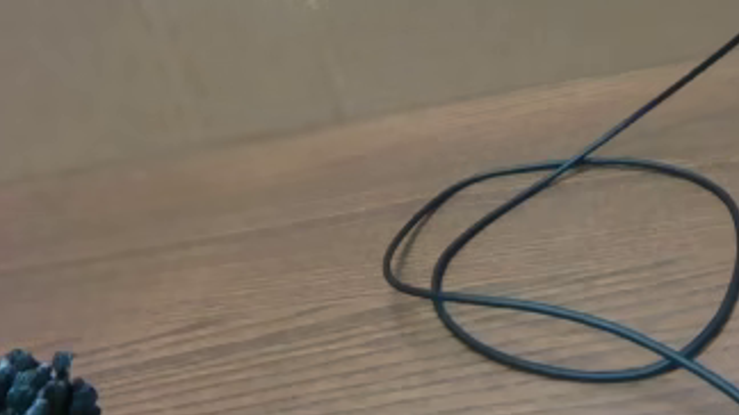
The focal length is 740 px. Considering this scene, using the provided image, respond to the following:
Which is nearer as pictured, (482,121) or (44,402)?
(44,402)

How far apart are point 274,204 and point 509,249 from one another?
202 millimetres

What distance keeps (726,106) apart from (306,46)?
341mm

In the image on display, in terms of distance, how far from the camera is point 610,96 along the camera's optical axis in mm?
563

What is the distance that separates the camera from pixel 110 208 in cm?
63.7

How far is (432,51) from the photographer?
0.62m

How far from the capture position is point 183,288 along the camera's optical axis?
0.50m

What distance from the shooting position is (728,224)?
394mm

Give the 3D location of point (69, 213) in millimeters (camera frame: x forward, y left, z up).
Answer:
(656, 253, -3)

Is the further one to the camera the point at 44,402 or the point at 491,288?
the point at 491,288

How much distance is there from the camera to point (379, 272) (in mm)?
451

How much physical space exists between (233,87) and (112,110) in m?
0.12

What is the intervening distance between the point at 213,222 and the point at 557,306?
0.946ft

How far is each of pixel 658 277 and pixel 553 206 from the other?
94mm

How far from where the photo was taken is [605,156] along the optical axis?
48.9 cm

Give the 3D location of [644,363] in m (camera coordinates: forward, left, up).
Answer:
(0.334, -0.124, -0.070)

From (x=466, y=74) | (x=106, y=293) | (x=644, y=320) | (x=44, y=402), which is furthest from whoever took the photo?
(x=466, y=74)

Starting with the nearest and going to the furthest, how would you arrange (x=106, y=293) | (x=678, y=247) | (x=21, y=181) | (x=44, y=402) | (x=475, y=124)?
1. (x=44, y=402)
2. (x=678, y=247)
3. (x=106, y=293)
4. (x=475, y=124)
5. (x=21, y=181)

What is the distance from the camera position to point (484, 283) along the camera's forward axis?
1.358ft

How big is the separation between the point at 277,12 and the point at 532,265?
33.3 cm

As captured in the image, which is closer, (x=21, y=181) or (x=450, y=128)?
(x=450, y=128)

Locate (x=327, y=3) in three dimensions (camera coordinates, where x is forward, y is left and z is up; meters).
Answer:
(0.611, 0.035, 0.171)

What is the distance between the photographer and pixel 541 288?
39.6 centimetres
